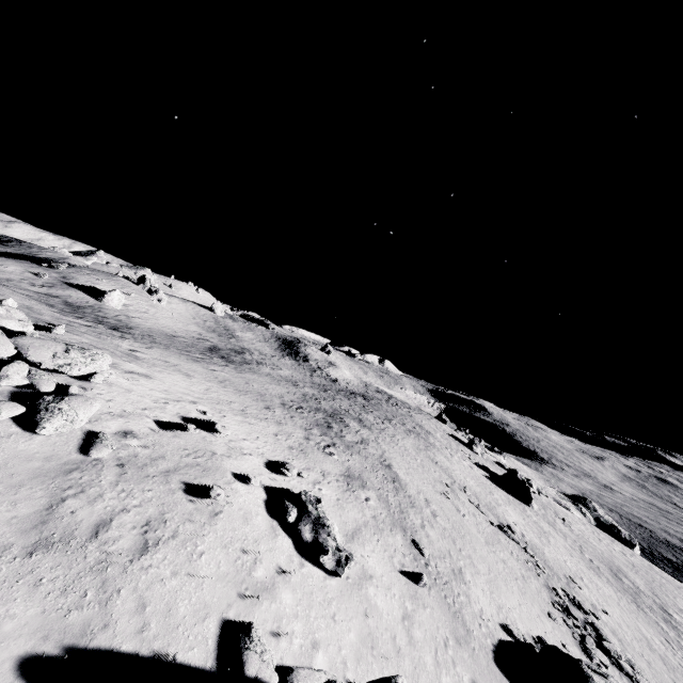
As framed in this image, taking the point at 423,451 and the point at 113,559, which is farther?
the point at 423,451

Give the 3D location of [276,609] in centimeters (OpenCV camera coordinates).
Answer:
(-168, 699, 889)

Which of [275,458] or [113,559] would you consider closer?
[113,559]

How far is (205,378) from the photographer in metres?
25.8

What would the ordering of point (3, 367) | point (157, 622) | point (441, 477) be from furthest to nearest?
point (441, 477) → point (3, 367) → point (157, 622)

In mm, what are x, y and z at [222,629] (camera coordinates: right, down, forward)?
(-2694, 6511, 7730)

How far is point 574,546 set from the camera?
119ft

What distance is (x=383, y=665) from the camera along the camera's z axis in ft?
32.3

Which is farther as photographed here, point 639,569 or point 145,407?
point 639,569

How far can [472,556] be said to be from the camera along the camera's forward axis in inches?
810

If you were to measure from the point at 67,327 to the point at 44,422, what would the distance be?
12019mm

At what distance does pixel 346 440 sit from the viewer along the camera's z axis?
27594 millimetres

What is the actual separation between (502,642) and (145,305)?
2218 inches

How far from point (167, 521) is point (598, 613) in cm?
3147

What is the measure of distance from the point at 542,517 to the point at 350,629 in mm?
41239

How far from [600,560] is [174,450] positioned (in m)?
46.1

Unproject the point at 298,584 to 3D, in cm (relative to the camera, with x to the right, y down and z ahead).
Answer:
(-128, 719, 1012)

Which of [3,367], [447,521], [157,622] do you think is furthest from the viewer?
[447,521]

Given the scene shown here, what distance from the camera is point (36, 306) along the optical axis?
2091 centimetres

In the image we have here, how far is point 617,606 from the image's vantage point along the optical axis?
27.5 m

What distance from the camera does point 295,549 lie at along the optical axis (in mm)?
11312

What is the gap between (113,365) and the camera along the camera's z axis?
1544 centimetres

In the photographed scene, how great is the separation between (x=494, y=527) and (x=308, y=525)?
75.0ft
